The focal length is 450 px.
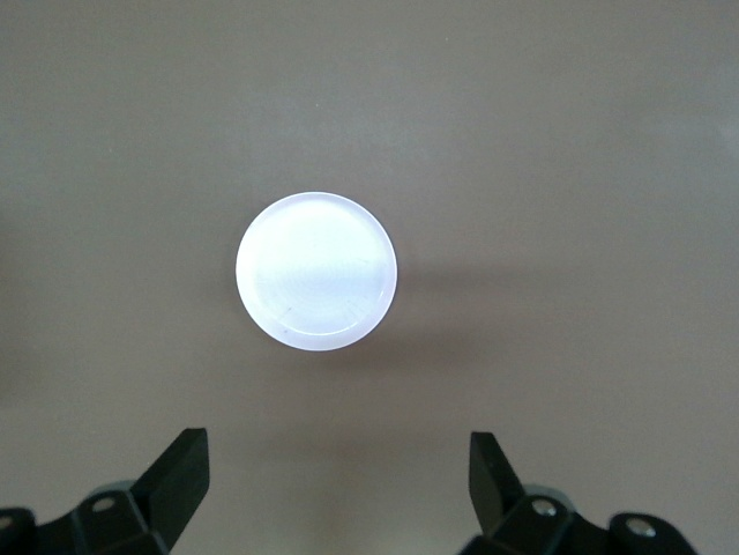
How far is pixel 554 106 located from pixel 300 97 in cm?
28.9

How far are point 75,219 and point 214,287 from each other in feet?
0.583

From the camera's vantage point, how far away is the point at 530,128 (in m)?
0.511

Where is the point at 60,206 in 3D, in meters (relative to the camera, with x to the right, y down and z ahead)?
(-0.363, -0.085, 0.516)

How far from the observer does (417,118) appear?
507mm

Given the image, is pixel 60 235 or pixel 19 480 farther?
pixel 19 480

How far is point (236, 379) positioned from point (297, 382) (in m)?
0.076

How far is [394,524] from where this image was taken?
23.12 inches

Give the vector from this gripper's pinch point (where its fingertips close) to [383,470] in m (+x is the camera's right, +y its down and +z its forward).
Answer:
(0.026, 0.186, 0.412)

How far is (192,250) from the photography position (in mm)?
528

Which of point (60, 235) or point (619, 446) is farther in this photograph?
point (619, 446)

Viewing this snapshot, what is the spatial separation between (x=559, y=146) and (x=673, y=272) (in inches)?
8.30

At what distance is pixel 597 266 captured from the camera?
53.8cm

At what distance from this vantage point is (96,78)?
49.4 centimetres

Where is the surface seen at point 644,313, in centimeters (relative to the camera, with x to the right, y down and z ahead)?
(33.6, 4.2, 54.7)

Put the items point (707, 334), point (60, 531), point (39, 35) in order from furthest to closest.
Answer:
point (707, 334)
point (39, 35)
point (60, 531)

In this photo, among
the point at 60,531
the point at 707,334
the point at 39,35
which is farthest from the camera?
the point at 707,334

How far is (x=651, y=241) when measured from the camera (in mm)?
534

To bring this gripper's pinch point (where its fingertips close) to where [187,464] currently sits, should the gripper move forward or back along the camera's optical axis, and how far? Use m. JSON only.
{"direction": "back", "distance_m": 0.030}

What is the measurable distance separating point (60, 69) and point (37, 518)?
558 mm

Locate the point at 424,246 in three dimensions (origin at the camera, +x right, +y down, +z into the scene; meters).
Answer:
(0.062, -0.039, 0.532)

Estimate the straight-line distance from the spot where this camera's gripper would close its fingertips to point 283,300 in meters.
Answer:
0.389

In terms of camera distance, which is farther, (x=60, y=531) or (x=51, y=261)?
(x=51, y=261)

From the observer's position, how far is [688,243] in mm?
534

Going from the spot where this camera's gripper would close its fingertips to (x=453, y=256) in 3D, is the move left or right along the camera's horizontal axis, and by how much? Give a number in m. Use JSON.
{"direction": "right", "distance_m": 0.107}

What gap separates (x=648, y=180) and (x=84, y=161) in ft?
2.150

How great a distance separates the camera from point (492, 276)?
538 millimetres
